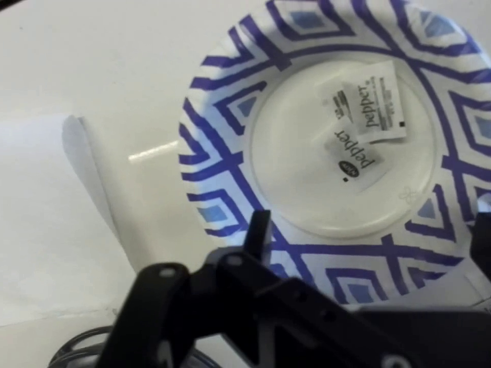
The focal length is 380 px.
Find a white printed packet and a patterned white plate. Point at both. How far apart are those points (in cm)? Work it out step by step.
White printed packet: pixel (353, 156), depth ≈ 19.9 cm
Patterned white plate: pixel (369, 243), depth ≈ 20.9 cm
Gap in the image plane ≈ 4.9 cm
Depth gap = 20.9 - 19.9 = 1.0 cm
Straight-line distance = sqrt(gap in the image plane^2 + depth gap^2) = sqrt(4.9^2 + 1.0^2) = 5.0 cm
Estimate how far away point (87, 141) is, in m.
0.22
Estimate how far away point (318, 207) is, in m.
0.21
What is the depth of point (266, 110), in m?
0.20
